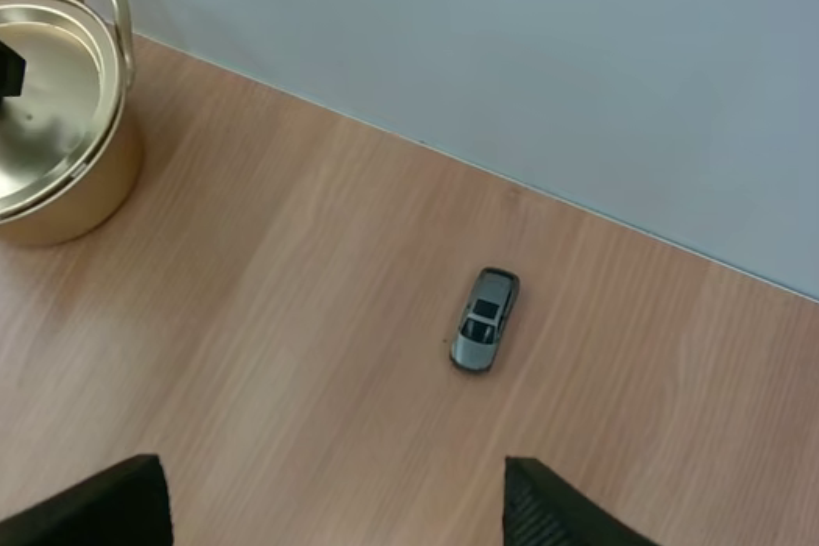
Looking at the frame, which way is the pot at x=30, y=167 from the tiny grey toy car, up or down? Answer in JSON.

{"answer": "up"}

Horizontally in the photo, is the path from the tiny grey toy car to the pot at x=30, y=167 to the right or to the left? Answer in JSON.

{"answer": "left"}

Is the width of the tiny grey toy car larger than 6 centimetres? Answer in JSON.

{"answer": false}

